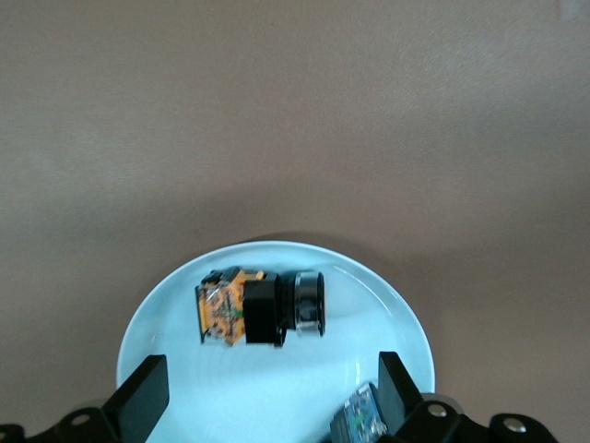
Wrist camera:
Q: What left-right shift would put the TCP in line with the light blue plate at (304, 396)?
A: right: 1.5 centimetres
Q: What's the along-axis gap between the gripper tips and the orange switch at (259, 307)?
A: roughly 2.1 centimetres
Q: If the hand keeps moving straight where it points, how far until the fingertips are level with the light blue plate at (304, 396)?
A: roughly 6.1 centimetres
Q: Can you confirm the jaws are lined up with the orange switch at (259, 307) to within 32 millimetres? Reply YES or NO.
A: YES
